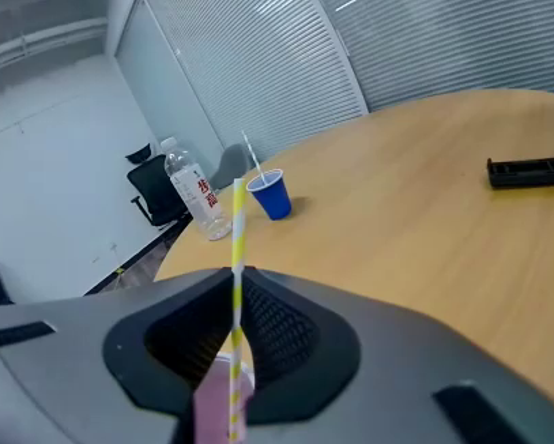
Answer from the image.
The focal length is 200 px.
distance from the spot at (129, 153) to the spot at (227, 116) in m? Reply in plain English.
It's about 1.57 metres.

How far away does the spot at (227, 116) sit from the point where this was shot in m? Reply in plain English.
It's 1.31 metres away.

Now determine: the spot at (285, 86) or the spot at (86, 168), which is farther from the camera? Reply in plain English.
The spot at (86, 168) is farther.

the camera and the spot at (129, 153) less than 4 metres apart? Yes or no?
Yes.

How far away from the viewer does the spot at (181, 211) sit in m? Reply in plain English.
It's roughly 1.96 metres from the lens.

